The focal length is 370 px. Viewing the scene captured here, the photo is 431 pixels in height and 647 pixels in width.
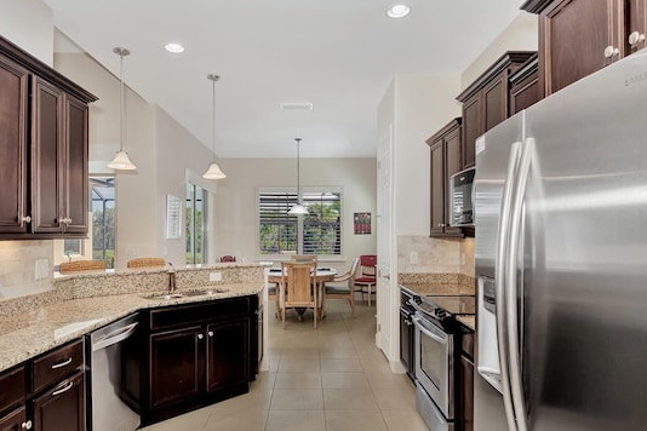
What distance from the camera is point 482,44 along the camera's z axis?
3.27 meters

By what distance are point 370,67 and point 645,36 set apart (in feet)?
9.12

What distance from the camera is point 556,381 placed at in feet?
3.31

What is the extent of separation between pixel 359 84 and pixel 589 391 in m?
3.71

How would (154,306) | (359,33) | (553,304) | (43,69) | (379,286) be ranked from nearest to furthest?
(553,304) < (43,69) < (154,306) < (359,33) < (379,286)

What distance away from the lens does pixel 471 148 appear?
2.82 meters

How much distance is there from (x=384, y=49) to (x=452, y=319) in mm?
2383

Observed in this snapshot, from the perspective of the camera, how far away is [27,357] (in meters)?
1.53

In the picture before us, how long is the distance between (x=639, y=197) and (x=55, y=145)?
2736mm

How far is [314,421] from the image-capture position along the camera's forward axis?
8.94 ft

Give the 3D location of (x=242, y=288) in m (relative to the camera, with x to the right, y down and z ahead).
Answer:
(-0.74, 0.67, 3.31)

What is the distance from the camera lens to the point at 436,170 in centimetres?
357

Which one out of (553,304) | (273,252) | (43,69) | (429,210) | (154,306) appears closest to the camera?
(553,304)

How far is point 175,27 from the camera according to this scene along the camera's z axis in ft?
9.61

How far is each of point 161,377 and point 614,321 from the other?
2750 millimetres

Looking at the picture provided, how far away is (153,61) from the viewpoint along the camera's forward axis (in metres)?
3.50

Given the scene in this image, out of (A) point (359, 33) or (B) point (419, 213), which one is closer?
(A) point (359, 33)

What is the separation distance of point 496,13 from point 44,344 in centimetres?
353

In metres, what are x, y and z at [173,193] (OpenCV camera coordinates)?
(-2.17, -0.32, 5.28)

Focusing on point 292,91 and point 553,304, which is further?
point 292,91

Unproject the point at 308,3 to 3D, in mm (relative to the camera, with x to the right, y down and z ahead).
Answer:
(-110, -1486, 2648)

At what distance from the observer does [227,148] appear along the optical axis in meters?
7.34

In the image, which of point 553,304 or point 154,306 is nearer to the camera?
point 553,304
